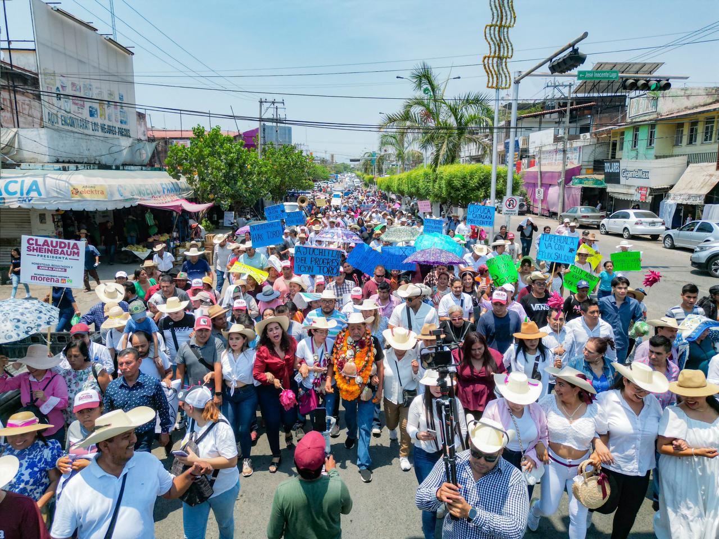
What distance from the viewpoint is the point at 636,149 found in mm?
32375

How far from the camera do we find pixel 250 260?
31.6ft

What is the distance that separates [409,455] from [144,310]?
11.9ft

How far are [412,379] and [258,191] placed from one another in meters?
23.2

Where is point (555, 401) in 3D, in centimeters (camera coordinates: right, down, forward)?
(156, 105, 372)

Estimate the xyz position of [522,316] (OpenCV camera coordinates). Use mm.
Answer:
(2076, 606, 5961)

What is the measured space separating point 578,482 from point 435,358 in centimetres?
137

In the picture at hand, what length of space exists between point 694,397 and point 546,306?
10.7ft

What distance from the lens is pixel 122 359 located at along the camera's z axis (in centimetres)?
409

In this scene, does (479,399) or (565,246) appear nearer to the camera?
(479,399)

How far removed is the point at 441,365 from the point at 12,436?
2985 millimetres

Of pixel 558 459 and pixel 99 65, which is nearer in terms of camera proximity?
pixel 558 459

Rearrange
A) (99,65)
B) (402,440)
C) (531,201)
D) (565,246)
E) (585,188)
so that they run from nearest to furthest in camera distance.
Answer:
(402,440) < (565,246) < (99,65) < (585,188) < (531,201)

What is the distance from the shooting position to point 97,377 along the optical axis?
15.3ft

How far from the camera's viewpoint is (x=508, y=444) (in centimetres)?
368

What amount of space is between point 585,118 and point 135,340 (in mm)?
51055

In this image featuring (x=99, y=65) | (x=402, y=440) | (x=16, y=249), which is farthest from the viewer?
(x=99, y=65)

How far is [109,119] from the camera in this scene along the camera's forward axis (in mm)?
24875

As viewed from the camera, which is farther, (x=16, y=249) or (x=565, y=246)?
(x=16, y=249)

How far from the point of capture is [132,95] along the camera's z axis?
92.6 ft

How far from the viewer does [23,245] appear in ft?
21.5

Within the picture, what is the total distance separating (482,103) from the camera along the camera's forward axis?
21281 millimetres

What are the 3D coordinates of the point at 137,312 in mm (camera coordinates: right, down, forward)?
(-2666, 517, 5617)
